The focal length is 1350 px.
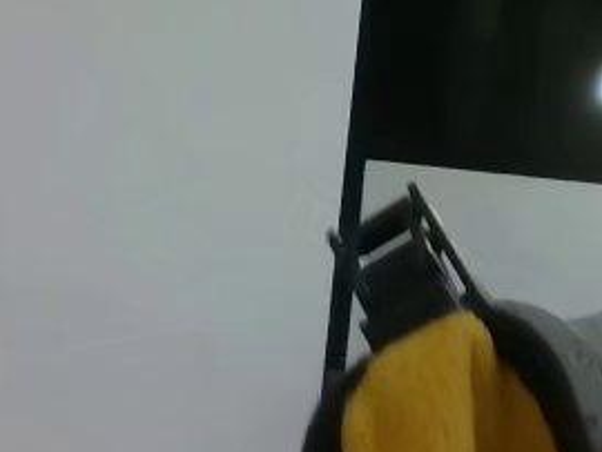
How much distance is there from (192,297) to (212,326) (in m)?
0.025

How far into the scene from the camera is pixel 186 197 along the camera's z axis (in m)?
0.978

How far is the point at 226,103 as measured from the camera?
101.6cm

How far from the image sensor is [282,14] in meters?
1.058

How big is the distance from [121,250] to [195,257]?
5.1 centimetres

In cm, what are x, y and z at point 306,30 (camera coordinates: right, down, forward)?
(0.4, -15.4, 105.6)

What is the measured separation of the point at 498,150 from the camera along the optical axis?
524.1cm

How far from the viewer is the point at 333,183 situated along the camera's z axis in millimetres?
1005

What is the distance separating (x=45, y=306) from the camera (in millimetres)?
927

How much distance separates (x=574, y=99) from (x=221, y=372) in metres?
4.195

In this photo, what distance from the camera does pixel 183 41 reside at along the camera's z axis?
1029mm

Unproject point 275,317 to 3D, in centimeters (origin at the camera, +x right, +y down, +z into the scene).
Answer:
(-1.8, 6.4, 95.4)

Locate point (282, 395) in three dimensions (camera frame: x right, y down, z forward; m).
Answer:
(-0.013, 0.115, 0.933)

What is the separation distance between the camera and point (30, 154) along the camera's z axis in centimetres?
96.8

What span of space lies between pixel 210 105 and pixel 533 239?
669 millimetres

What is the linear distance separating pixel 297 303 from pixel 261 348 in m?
0.042

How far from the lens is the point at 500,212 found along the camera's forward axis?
5.221 feet
